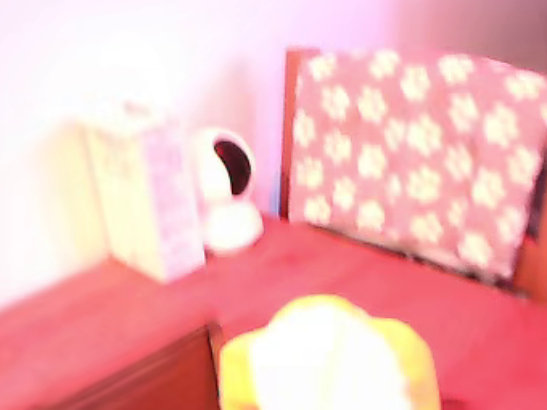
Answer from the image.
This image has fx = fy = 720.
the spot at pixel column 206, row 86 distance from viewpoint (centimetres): 79.0
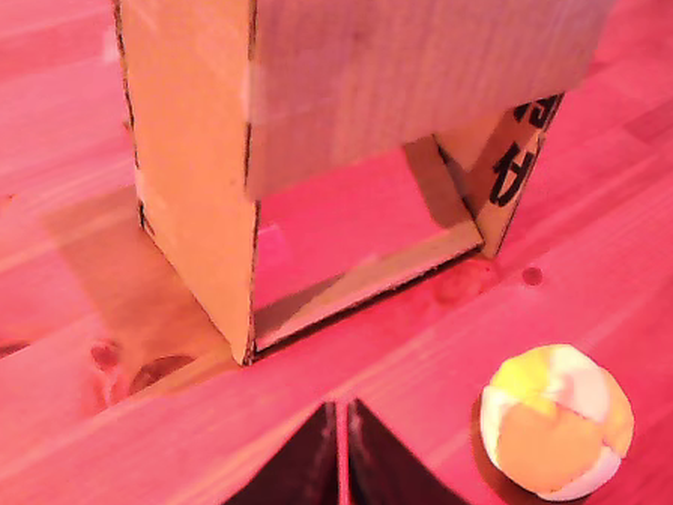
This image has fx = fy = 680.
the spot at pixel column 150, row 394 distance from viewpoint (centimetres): 28.1
